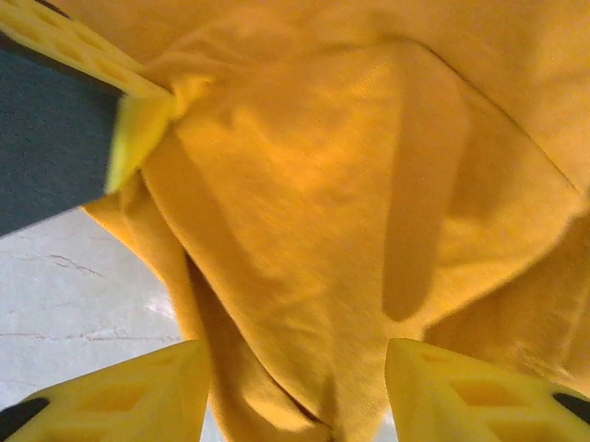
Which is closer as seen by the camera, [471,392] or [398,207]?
[471,392]

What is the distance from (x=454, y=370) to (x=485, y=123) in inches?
3.30

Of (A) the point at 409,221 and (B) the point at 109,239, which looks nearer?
(A) the point at 409,221

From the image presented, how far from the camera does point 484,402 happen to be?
0.231ft

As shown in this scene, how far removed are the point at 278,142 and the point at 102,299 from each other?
11.5 centimetres

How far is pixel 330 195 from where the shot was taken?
12.4 centimetres

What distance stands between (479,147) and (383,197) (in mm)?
35

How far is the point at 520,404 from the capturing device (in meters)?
0.06

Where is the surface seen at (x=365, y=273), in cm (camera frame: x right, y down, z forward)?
(2.5, 1.7, 12.0)

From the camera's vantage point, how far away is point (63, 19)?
10.5 centimetres

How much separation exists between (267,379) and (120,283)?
8.6 centimetres

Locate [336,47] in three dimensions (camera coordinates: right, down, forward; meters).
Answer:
(0.016, -0.061, 0.126)

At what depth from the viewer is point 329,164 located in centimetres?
12.3

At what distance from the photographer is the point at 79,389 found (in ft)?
0.22

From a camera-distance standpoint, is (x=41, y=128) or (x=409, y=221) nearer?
(x=41, y=128)

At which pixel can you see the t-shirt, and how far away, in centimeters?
[304, 203], 12.2 centimeters

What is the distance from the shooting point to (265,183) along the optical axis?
0.12 m

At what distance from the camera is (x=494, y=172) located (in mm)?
115
